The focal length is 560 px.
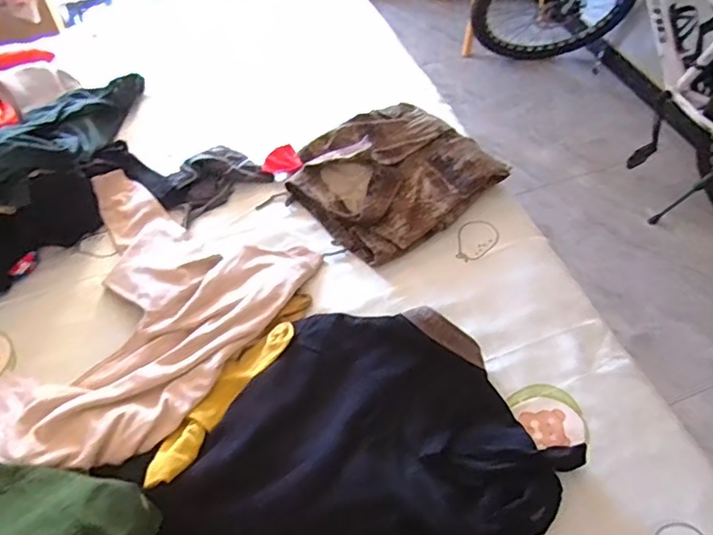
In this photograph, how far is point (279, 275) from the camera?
3.432 feet

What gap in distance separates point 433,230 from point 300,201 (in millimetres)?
295

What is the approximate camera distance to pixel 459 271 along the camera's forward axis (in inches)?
43.39

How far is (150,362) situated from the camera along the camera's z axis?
952 mm

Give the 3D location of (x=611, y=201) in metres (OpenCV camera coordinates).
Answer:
(0.884, -0.230, 1.910)

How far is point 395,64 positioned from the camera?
1.595 meters

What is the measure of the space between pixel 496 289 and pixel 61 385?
2.580 feet

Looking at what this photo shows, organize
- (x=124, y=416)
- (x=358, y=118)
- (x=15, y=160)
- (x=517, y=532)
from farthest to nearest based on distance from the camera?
(x=358, y=118), (x=15, y=160), (x=124, y=416), (x=517, y=532)

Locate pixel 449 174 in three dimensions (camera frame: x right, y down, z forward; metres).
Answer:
(0.200, -0.198, 1.188)

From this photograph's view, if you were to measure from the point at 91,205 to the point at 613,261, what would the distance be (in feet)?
5.053

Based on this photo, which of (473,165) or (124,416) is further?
(473,165)

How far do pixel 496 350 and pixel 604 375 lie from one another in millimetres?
186

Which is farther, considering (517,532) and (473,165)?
(473,165)

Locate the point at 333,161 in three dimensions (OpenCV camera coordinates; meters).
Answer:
(-0.049, -0.225, 1.187)

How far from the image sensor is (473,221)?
1.168m

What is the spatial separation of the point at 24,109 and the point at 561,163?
1736 millimetres

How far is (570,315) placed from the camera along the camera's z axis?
1.030 m

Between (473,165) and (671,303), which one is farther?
(671,303)

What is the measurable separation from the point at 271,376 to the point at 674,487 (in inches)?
25.45

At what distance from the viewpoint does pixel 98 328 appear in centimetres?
101.6

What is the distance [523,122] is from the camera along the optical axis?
87.66 inches

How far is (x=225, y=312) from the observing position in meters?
0.980

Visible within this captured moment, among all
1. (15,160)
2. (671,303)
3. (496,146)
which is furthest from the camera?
(496,146)
